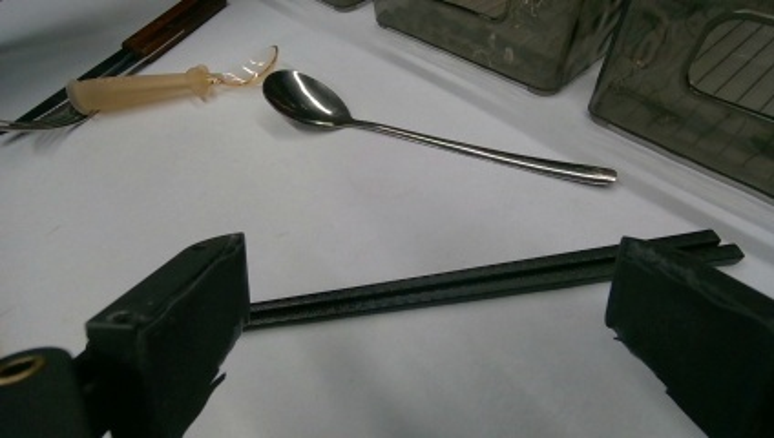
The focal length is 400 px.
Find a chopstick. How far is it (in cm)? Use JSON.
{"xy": [575, 269], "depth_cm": 14.5}
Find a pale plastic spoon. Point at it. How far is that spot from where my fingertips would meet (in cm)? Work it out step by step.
Where the fingertips would meet: pixel (417, 249), depth ≈ 11.2 cm
Pale plastic spoon: pixel (121, 92), depth ≈ 23.7 cm
Ahead = object depth - fingertip depth = 23.7 - 11.2 = 12.5 cm
Right of the fingertips ≈ -16.8 cm
Down from the fingertips ≈ -8.5 cm
Total distance = √(ahead² + right² + down²) = √(12.5² + (-16.8)² + (-8.5)²) = 22.6 cm
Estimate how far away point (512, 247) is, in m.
0.16
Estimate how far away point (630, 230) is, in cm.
15.6
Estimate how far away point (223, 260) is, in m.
0.08
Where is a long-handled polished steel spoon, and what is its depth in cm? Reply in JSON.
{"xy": [300, 95], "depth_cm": 21.0}
